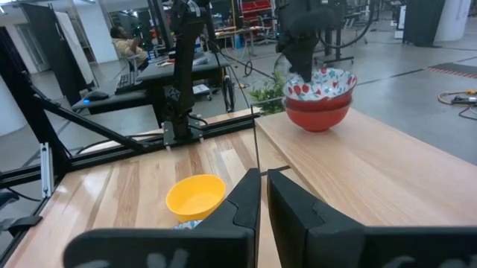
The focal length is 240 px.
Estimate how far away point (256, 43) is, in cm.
535.5
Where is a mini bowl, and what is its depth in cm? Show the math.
Position in the image: (315, 121)
Endpoints: (290, 118), (344, 117)
Span in the image = √((344 - 290)² + (118 - 117)²) = 54 px
Actual span ≈ 8.9 cm
Depth = focal length × actual span / span in the image = 240 × 8.9 / 54 = 39.6 cm
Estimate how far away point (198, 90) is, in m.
3.548
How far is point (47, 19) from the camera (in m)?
3.341
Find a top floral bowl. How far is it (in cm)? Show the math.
Position in the image: (333, 81)
Endpoints: (283, 89), (356, 80)
Span in the image = √((356 - 283)² + (89 - 80)²) = 74 px
Actual span ≈ 12.2 cm
Depth = focal length × actual span / span in the image = 240 × 12.2 / 74 = 39.6 cm
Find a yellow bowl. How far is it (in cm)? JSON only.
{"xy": [194, 198], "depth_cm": 51.0}
